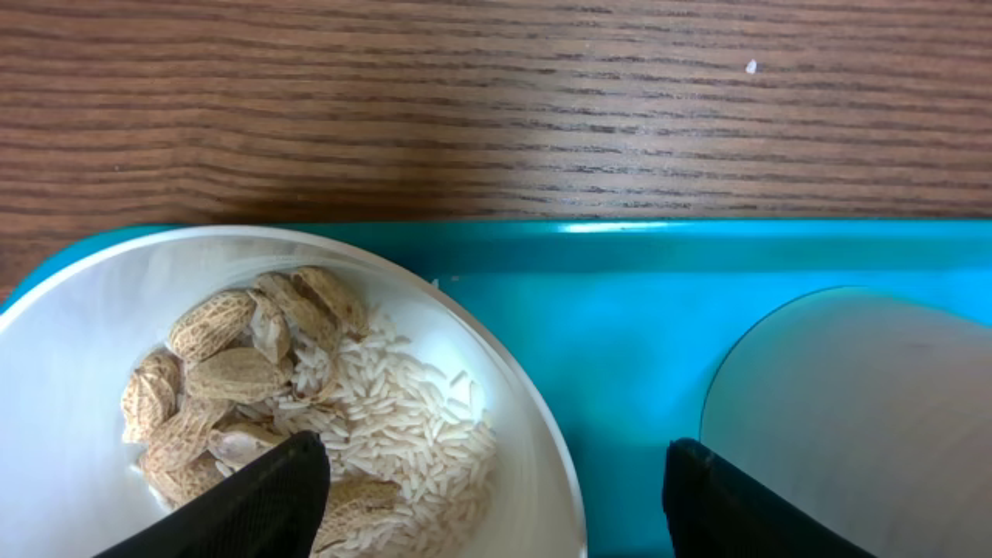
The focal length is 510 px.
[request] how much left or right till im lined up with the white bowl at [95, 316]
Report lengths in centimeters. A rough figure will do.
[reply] 8cm to the left
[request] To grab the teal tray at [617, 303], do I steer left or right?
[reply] right
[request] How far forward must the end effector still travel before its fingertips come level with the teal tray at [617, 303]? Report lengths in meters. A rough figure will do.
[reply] roughly 0.04m
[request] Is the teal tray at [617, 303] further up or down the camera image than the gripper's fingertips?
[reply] up
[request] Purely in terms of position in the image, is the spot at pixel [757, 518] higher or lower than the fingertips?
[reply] lower
